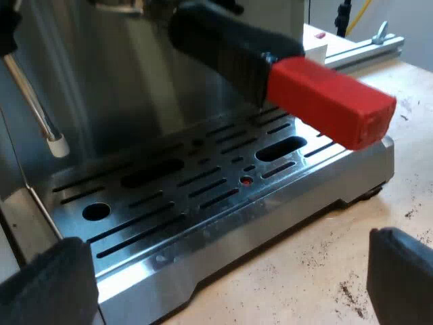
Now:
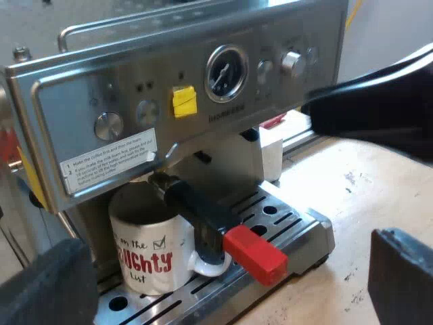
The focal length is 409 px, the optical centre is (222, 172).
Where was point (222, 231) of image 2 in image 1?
[268, 58]
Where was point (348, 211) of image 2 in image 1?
[406, 140]
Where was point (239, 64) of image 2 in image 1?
out of view
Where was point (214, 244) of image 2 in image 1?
[252, 87]
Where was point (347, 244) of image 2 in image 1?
[406, 176]
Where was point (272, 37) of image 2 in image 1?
out of view
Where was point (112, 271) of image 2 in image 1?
[93, 173]
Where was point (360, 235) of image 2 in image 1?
[422, 167]
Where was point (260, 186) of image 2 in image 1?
hidden
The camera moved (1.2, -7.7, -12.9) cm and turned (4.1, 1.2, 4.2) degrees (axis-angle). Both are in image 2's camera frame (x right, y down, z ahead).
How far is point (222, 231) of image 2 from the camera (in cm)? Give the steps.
Match in image 1: (268, 58)
Lens distortion: small
With the camera's turn undone = (268, 58) rotated by (-4.1, -1.2, -4.2) degrees = (251, 86)
Disparity in y = 86 − 231 = -145 px
Pixels from centre = 86 − 172 = -86 px
Depth = (focal length × move down − pixels from centre × move ahead) / disparity = (409 × (-7.7) − (-86) × (-12.9)) / (-145) = (-3149.3 − 1109.4) / (-145) = -4258.7 / (-145) = 29.4 cm
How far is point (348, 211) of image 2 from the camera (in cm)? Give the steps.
Match in image 1: (406, 140)
Lens distortion: small
With the camera's turn undone = (406, 140) rotated by (-4.1, -1.2, -4.2) degrees = (393, 157)
Disparity in y = 157 − 211 = -54 px
Pixels from centre = 157 − 172 = -15 px
Depth = (focal length × move down − pixels from centre × move ahead) / disparity = (409 × (-7.7) − (-15) × (-12.9)) / (-54) = (-3149.3 − 193.5) / (-54) = -3342.8 / (-54) = 61.9 cm
